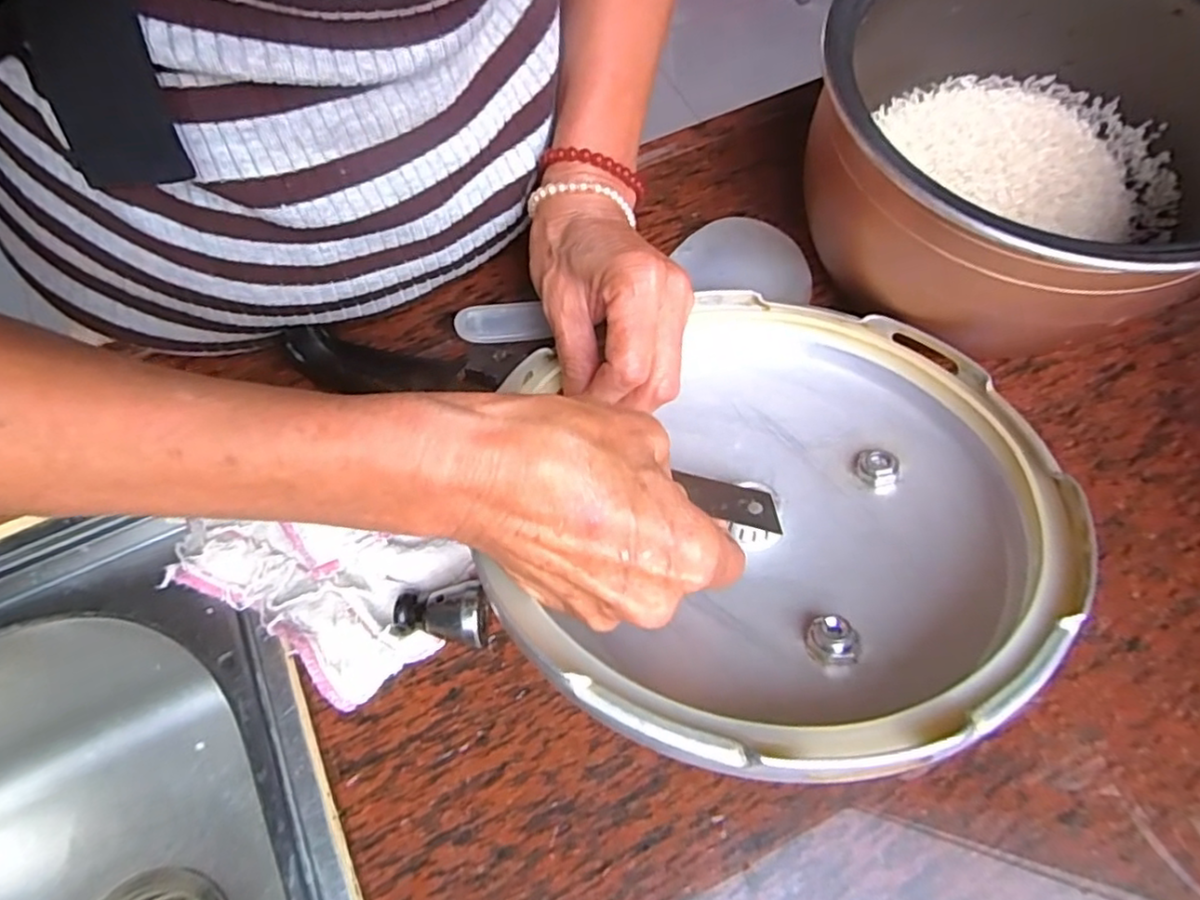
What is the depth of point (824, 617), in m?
0.24
